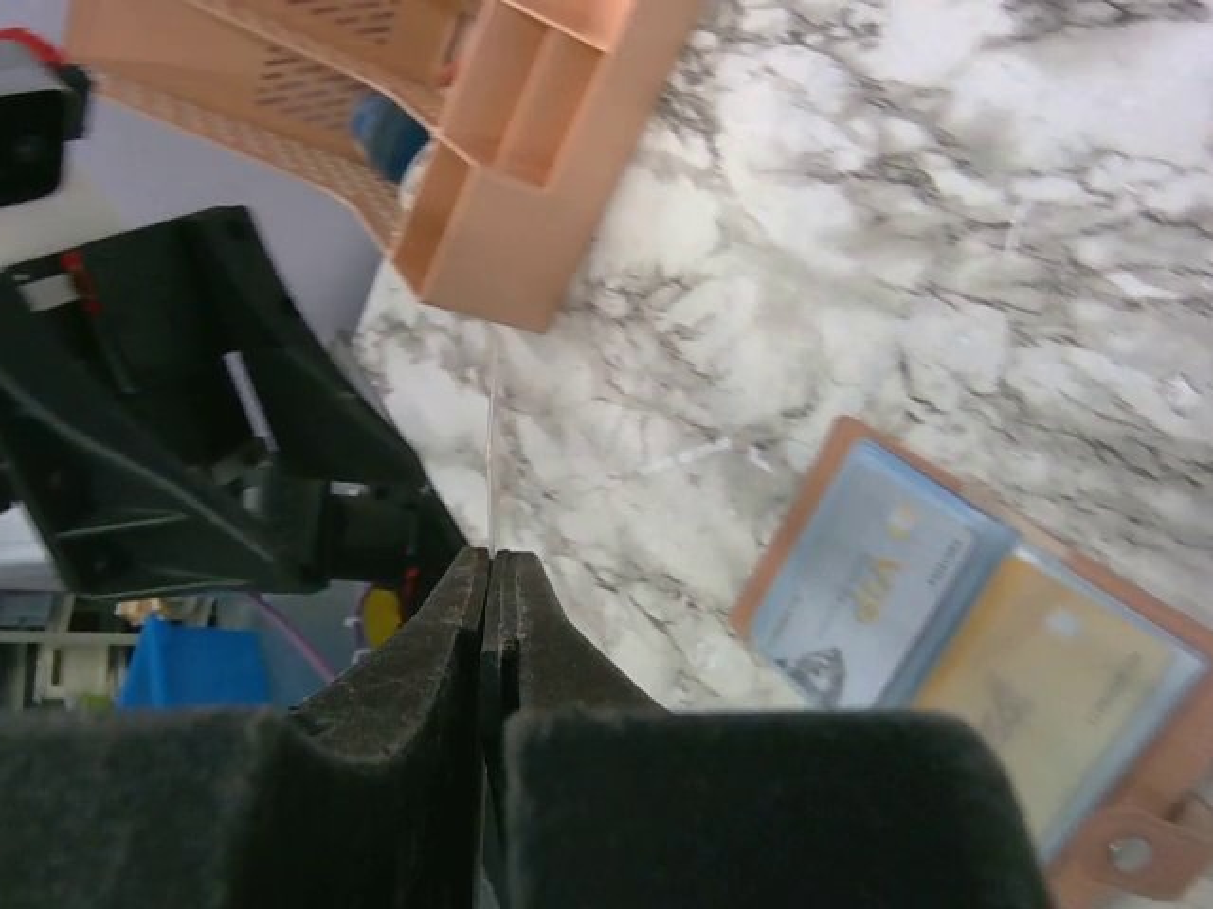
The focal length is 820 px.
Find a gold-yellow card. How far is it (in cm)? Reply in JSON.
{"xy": [1047, 677], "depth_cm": 24.7}
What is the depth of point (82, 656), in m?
2.36
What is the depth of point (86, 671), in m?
2.37
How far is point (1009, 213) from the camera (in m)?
0.29
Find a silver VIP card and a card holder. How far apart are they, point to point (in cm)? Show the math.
Silver VIP card: pixel (869, 597), depth ≈ 29.8 cm
Card holder: pixel (1136, 837), depth ≈ 22.3 cm
Offset across the image ≈ 7.0 cm
Depth offset = 29.8 - 22.3 = 7.5 cm
Distance = √(offset across the image² + depth offset²) = √(7.0² + 7.5²) = 10.3 cm
